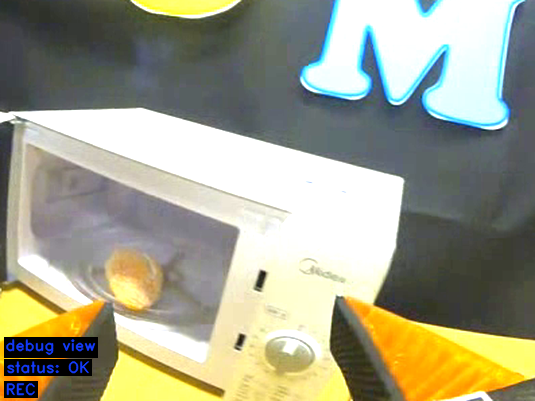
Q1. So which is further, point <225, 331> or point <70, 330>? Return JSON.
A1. {"answer": "point <225, 331>"}

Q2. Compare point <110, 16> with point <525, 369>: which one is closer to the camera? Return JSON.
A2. {"answer": "point <525, 369>"}

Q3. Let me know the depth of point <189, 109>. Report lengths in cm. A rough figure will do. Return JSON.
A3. {"answer_cm": 75}

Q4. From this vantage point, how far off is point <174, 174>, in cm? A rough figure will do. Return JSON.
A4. {"answer_cm": 34}

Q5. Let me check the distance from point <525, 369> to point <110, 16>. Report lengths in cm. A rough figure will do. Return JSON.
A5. {"answer_cm": 99}

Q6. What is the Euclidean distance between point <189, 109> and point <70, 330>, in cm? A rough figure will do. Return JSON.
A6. {"answer_cm": 67}

